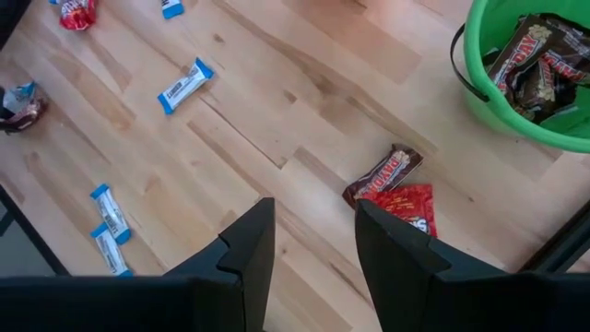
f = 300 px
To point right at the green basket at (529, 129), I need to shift 158 mm to the right and 4 mm up.
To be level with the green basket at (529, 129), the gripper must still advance 112 mm.
